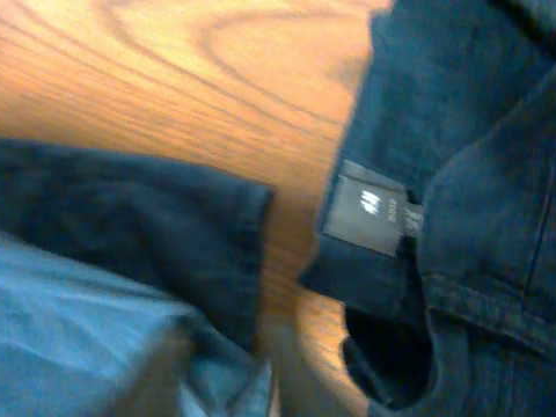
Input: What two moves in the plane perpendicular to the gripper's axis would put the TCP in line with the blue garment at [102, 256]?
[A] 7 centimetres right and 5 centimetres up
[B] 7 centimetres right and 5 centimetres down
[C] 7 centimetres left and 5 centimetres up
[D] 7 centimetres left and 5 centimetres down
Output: [D]
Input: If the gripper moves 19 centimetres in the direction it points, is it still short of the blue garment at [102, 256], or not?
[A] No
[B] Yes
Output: [A]
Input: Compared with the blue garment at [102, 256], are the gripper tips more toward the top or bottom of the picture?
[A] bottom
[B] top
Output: [A]
